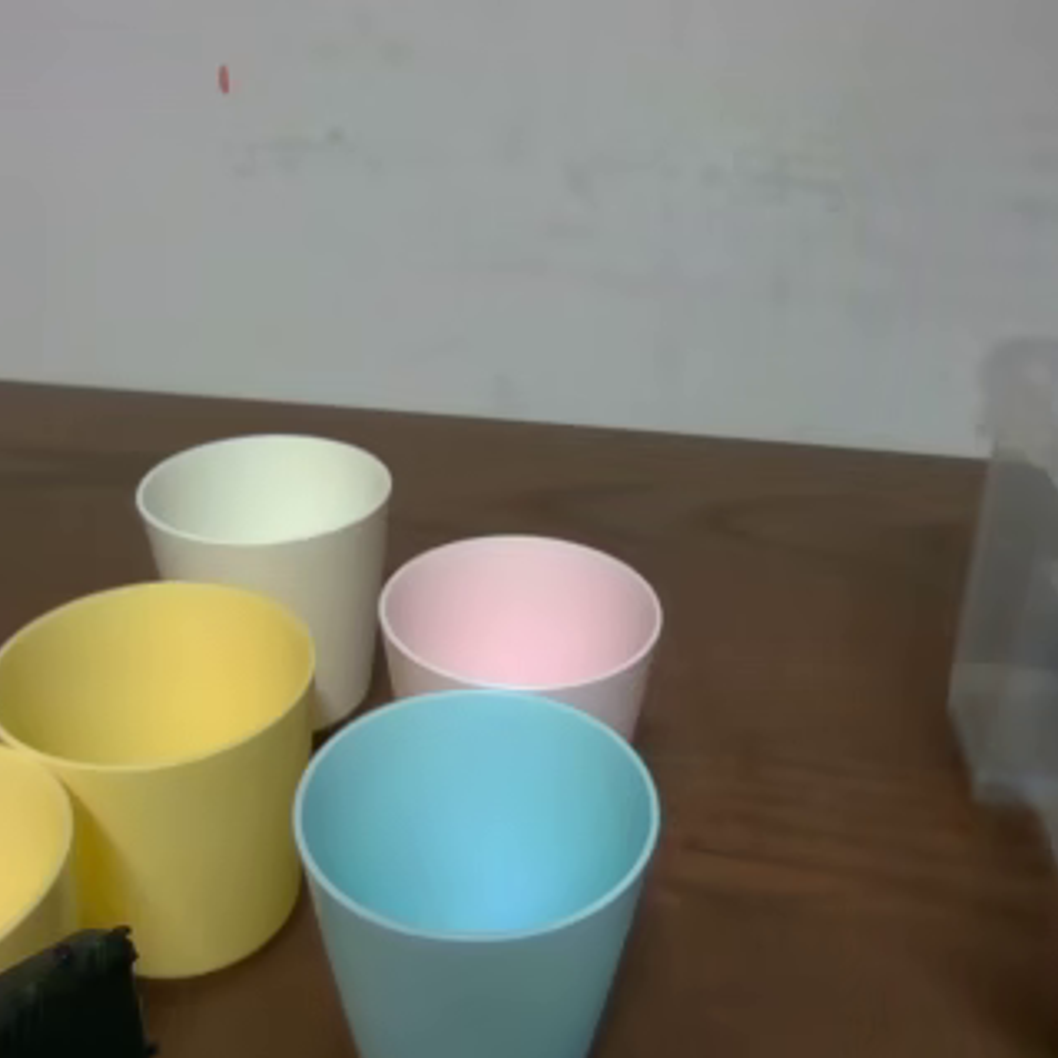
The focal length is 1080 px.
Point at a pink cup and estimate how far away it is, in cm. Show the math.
Position in the image: (512, 611)
Edge pixels: (383, 600), (651, 648)
Span in pixels = √((651 - 383)² + (648 - 600)²) = 272 px
True span ≈ 7.6 cm
Distance = focal length · true span / span in pixels = 1080 · 7.6 / 272 = 30.2 cm
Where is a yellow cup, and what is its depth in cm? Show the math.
Position in the image: (144, 684)
Edge pixels: (106, 592), (275, 934)
Span in pixels = √((275 - 106)² + (934 - 592)²) = 381 px
True span ≈ 10.2 cm
Distance = focal length · true span / span in pixels = 1080 · 10.2 / 381 = 28.9 cm
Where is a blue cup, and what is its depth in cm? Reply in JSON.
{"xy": [475, 800], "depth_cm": 27.3}
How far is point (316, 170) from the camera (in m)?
0.55
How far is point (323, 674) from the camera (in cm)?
35.2
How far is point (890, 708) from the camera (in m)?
0.41
